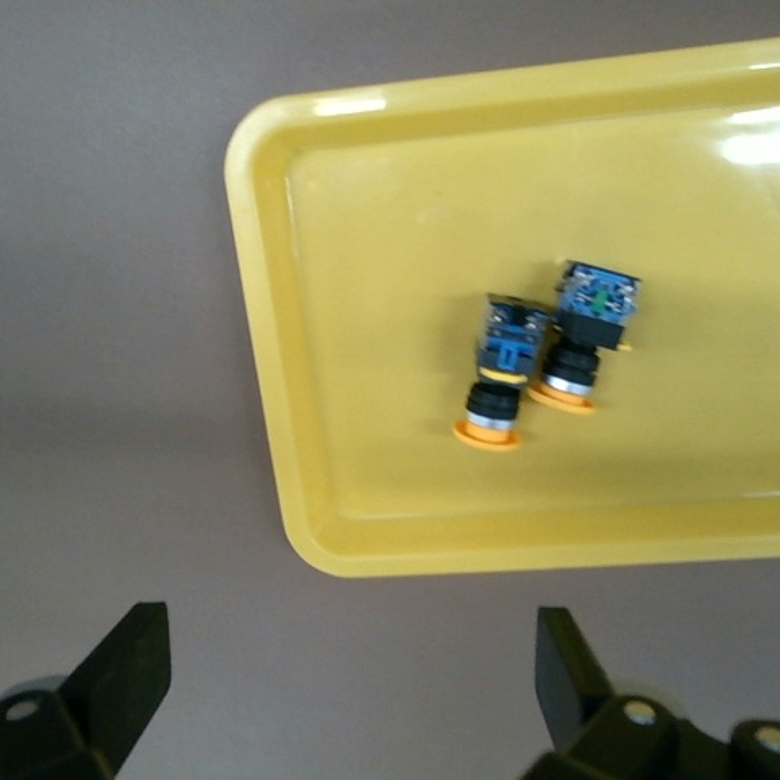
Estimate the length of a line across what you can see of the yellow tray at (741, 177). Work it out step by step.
True size ~ 26.6 cm
Opposite edges: (565, 63), (623, 562)
Size in pixels = sqrt((623 - 565)**2 + (562 - 63)**2) = 502 px
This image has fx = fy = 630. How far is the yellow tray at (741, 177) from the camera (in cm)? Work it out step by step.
Distance from the camera = focal length * true size / size in pixels = 630 * 26.6 / 502 = 33.4 cm
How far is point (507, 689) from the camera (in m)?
0.42
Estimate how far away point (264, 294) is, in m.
0.33
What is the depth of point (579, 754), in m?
0.09
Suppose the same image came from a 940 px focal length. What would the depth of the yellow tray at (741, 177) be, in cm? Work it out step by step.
Distance from the camera = focal length * true size / size in pixels = 940 * 26.6 / 502 = 49.8 cm
